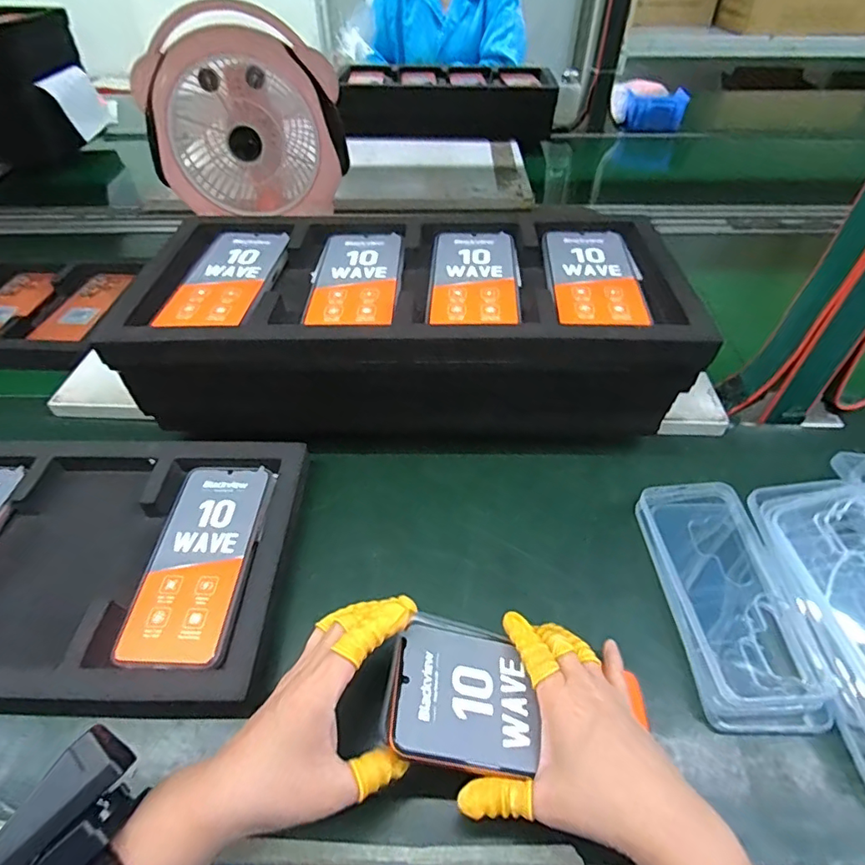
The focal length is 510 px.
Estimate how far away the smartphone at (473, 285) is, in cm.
47.2
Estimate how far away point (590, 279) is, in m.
0.466
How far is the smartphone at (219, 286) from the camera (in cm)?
47.6
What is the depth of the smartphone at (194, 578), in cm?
41.4
